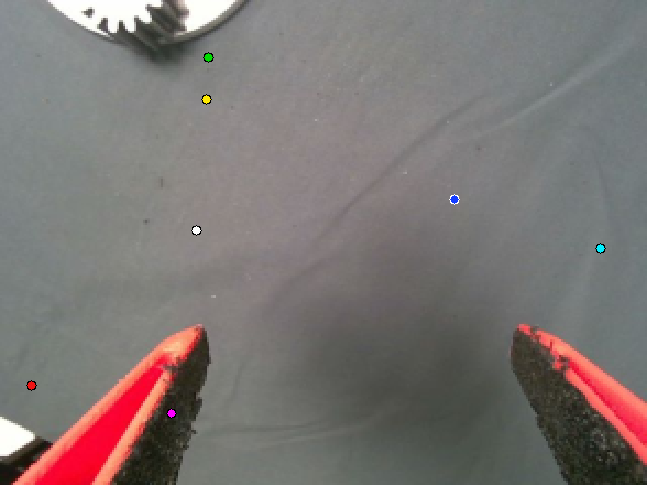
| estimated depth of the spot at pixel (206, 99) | 20.2 centimetres |
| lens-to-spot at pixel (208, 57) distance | 19.9 centimetres |
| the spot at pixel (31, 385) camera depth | 22.6 centimetres |
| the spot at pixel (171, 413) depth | 7.3 centimetres |
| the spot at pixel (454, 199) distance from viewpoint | 20.7 centimetres |
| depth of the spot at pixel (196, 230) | 21.2 centimetres |
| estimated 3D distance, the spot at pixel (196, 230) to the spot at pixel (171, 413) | 15.1 centimetres |
